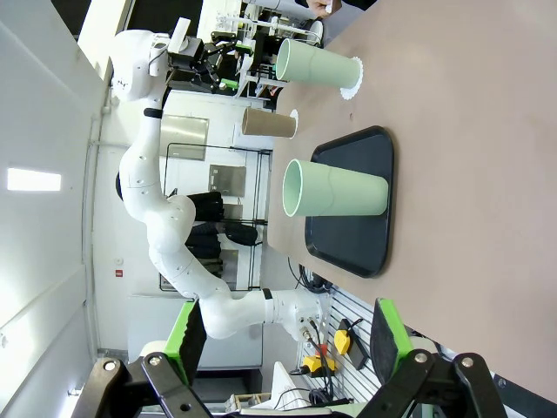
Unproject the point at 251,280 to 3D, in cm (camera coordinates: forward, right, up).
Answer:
(442.8, -40.6, -86.1)

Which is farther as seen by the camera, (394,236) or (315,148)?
(315,148)

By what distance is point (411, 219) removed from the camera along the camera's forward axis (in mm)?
442

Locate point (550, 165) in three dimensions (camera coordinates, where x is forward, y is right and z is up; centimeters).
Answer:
(22.4, 26.6, 5.4)

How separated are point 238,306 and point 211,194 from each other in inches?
125.28

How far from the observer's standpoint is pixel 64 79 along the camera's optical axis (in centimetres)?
239.3

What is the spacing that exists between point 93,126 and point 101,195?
92.8cm

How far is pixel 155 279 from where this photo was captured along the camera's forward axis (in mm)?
4038

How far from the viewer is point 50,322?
2.389m

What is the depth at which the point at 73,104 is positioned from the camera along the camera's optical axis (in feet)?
8.982

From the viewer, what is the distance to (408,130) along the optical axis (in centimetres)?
44.9

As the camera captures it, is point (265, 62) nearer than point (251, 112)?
No

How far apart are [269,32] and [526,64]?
125.78 inches

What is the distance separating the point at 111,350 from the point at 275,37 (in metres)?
4.553

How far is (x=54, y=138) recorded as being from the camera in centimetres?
243.5

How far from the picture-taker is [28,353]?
72.30 inches

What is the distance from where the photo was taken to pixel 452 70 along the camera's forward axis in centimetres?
35.2

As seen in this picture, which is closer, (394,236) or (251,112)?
(394,236)

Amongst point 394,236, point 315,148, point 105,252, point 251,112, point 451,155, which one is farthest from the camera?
point 105,252

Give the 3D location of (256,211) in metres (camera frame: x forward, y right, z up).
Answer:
(4.406, -0.326, 0.126)

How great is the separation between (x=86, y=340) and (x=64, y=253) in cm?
138.5

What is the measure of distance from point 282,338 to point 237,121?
9.688 ft

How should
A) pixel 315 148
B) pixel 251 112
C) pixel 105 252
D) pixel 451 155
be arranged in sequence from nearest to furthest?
pixel 451 155, pixel 315 148, pixel 251 112, pixel 105 252
